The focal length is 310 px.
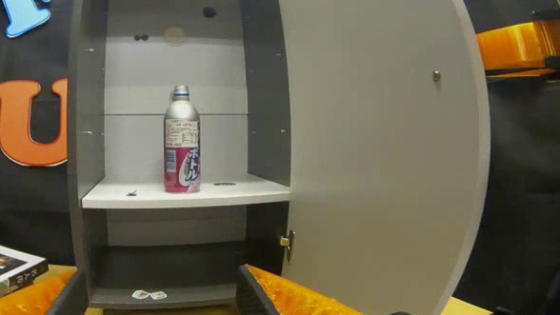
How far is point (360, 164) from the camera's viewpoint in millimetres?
358

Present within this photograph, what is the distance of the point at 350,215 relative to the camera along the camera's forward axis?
0.373 m

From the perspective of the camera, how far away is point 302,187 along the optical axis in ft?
1.577

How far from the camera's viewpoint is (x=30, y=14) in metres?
0.631

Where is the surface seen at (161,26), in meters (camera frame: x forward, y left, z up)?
(0.638, 0.269, 0.368)

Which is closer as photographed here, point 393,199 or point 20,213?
point 393,199

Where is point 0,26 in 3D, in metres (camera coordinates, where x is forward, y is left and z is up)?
(0.572, 0.847, 0.490)

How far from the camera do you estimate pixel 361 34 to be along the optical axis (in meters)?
0.326

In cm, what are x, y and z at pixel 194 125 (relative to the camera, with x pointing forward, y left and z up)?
(47.7, 13.7, 6.0)

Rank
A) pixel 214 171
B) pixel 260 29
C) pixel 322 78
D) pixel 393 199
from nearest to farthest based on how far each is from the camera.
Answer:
pixel 393 199 → pixel 322 78 → pixel 260 29 → pixel 214 171

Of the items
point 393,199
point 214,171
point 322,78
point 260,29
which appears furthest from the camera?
point 214,171

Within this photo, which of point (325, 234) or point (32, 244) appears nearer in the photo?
point (325, 234)

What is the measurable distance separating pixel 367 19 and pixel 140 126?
54.5 centimetres

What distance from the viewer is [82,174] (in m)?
0.379

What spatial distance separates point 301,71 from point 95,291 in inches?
21.43

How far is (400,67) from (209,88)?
521 mm

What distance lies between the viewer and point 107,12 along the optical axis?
22.17 inches

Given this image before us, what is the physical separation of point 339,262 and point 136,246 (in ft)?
1.603

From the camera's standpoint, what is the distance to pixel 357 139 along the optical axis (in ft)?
1.184

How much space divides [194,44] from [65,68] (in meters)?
0.416

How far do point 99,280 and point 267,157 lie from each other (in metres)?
0.435

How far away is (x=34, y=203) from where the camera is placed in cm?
64.3

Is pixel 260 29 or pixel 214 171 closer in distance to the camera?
pixel 260 29
